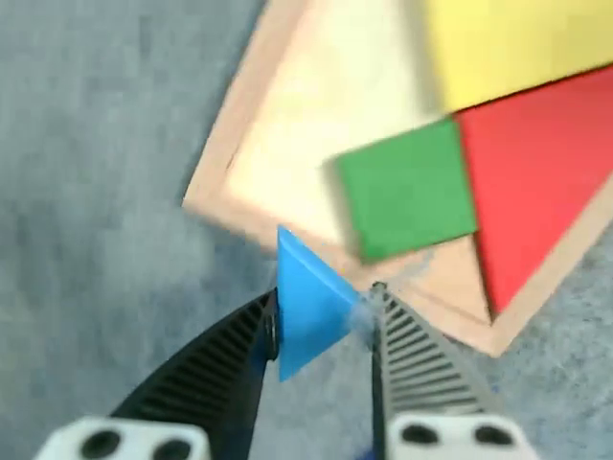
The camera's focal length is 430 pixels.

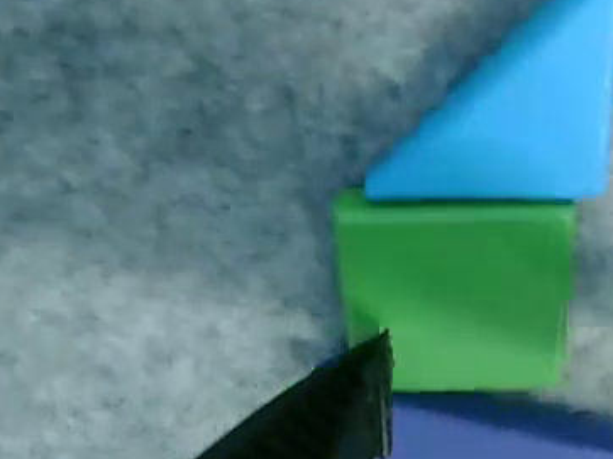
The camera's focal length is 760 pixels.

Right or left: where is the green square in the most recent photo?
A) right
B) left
A
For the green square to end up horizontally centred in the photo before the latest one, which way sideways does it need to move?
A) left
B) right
A
